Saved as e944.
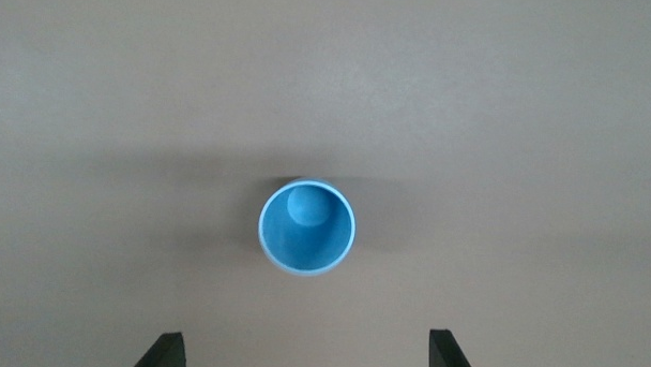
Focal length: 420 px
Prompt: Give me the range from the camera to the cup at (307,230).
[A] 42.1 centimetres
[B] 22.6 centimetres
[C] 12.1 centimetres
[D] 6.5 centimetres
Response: A

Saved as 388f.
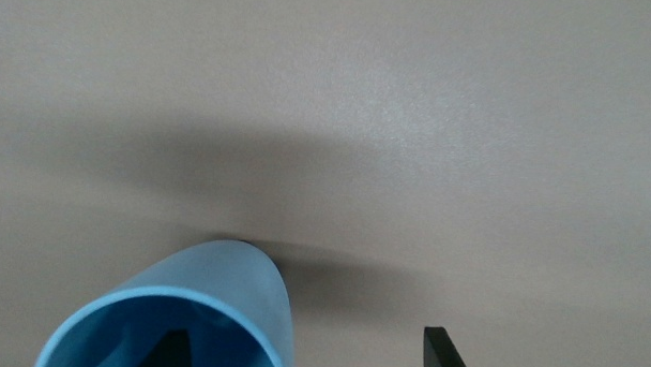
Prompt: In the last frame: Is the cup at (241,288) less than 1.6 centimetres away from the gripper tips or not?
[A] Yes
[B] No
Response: B

